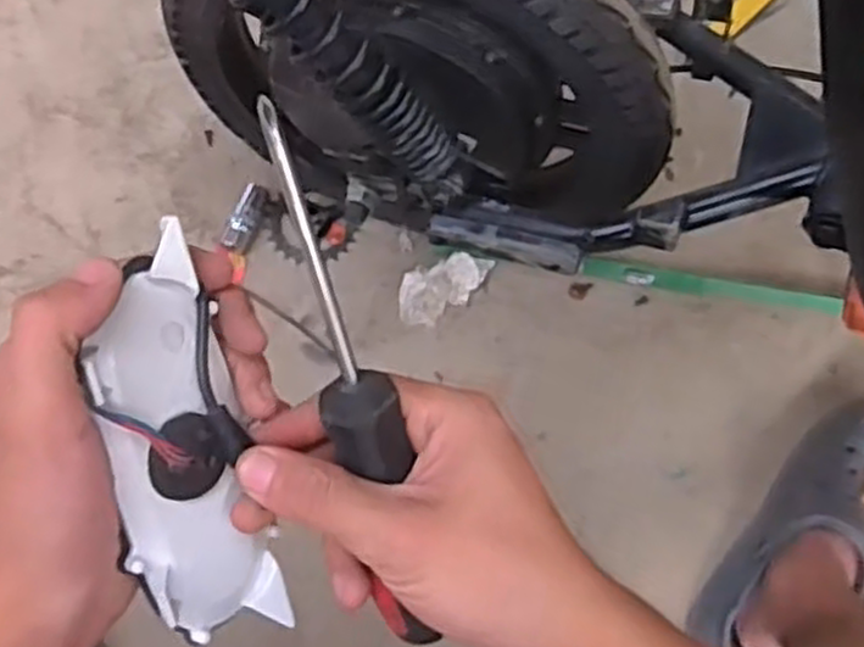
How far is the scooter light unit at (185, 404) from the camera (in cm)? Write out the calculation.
Edge pixels: (163, 216), (265, 618)
Physical size ≈ 14.6 cm
Size in the image = √((265 − 163)² + (618 − 216)²) = 415 px
Focal length ≈ 900 px
Distance from the camera = focal length × physical size ÷ size in the image = 900 × 14.6 ÷ 415 = 31.7 cm
